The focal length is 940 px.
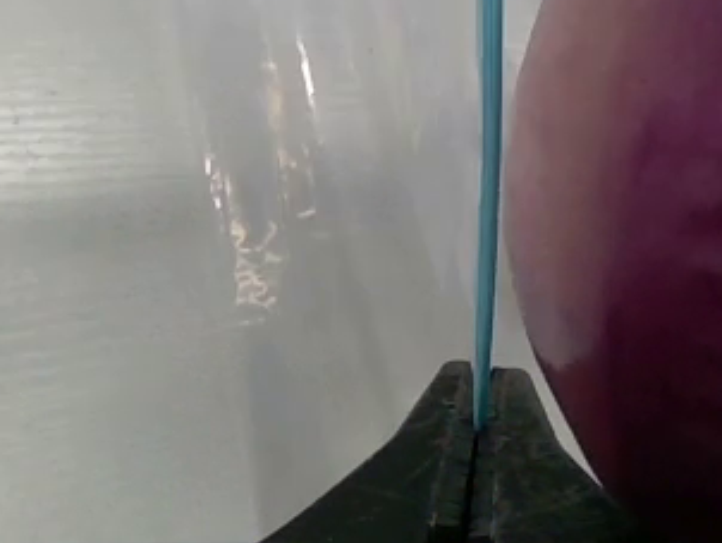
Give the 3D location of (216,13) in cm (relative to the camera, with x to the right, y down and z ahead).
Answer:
(-3.7, -6.7, 25.3)

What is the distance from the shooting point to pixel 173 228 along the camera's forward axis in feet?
0.836

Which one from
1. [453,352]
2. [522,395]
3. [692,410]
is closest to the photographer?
[692,410]

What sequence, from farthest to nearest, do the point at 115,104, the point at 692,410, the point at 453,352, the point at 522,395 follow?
the point at 453,352
the point at 115,104
the point at 522,395
the point at 692,410

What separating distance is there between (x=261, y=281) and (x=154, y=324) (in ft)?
0.097

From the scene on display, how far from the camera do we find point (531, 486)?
92mm

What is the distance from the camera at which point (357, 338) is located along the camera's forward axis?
0.267 metres

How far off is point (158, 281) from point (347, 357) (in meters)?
0.054

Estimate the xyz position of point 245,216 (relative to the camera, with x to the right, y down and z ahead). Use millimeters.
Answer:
(-30, -15, 258)

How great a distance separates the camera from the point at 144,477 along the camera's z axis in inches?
10.16

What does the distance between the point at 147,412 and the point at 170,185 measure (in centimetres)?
6.0

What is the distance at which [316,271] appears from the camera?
263mm

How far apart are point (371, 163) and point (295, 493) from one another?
0.309ft

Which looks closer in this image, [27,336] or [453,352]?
[27,336]

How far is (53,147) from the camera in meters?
0.248

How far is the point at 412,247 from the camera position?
0.879 feet

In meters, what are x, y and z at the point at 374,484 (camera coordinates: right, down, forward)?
(0.002, 0.022, 0.096)

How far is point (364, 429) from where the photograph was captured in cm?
26.9

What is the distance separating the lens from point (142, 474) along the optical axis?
10.15 inches

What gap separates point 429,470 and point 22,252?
176 mm

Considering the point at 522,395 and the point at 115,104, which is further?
the point at 115,104

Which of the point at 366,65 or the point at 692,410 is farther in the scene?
the point at 366,65

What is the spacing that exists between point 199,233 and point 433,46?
3.24 inches
